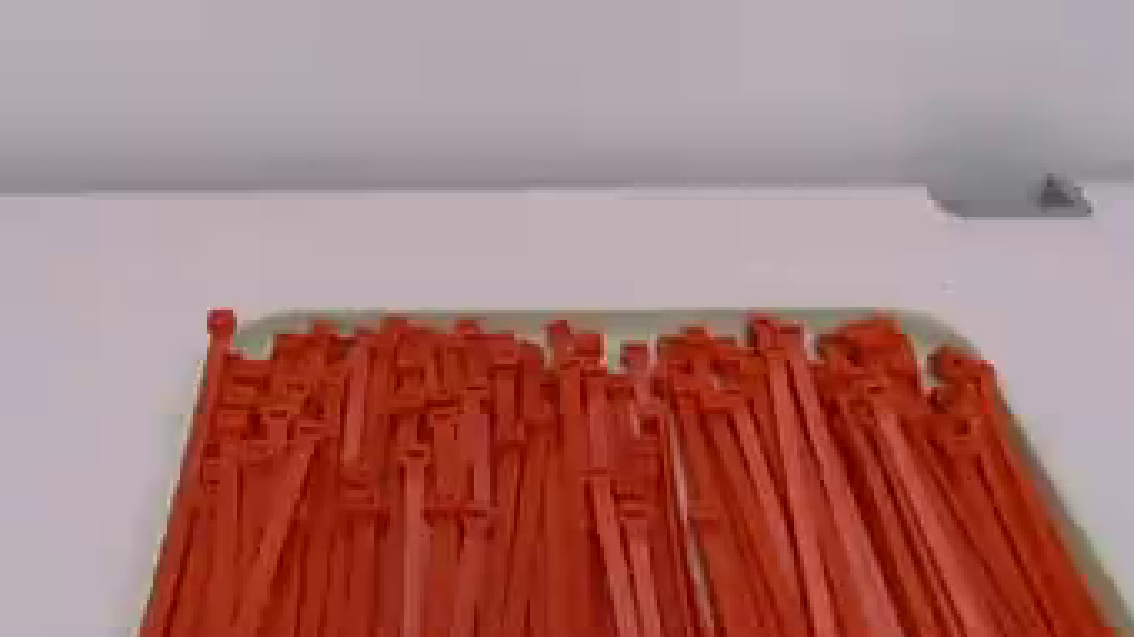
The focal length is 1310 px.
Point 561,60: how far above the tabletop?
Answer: around 47 mm
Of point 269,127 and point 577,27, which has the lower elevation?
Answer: point 269,127
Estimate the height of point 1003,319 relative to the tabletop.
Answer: around 0 mm
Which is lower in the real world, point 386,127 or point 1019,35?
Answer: point 386,127
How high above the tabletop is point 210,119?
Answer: around 21 mm
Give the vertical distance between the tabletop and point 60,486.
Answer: around 0 mm
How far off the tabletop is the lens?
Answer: around 261 mm
